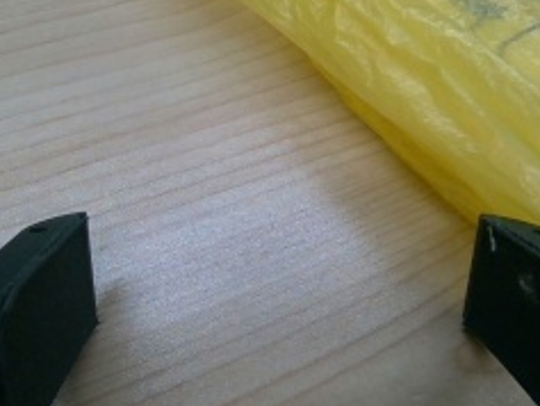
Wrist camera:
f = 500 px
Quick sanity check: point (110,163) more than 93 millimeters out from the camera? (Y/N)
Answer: Y
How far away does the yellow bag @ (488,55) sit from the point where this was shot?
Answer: The distance between the lens and the yellow bag @ (488,55) is 115 millimeters.
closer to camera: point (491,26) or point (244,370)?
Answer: In the depth comparison of point (491,26) and point (244,370), the closer one is point (244,370).
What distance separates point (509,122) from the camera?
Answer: Looking through the camera, point (509,122) is about 111 millimeters away.
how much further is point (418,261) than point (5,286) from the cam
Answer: Point (418,261) is farther from the camera than point (5,286) by 47 millimeters.
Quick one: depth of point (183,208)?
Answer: The distance from the camera to point (183,208) is 112 millimeters.
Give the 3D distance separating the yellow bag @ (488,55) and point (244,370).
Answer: Measured point to point, the yellow bag @ (488,55) and point (244,370) are 87 millimeters apart.
